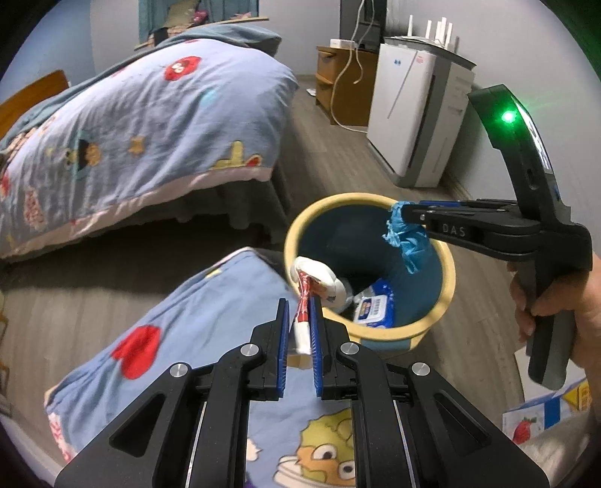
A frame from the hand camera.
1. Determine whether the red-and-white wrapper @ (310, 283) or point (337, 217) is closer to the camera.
the red-and-white wrapper @ (310, 283)
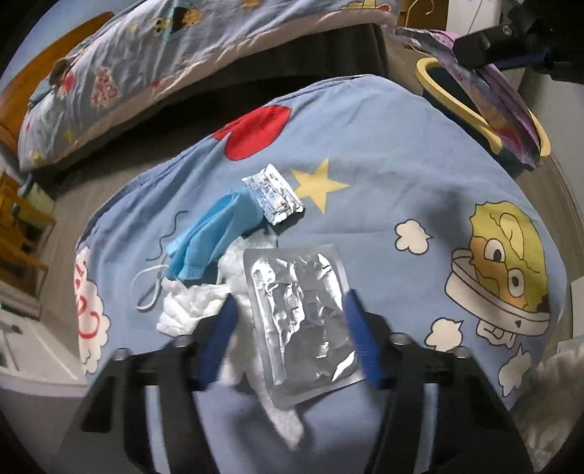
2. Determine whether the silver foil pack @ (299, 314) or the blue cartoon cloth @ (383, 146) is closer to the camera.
the silver foil pack
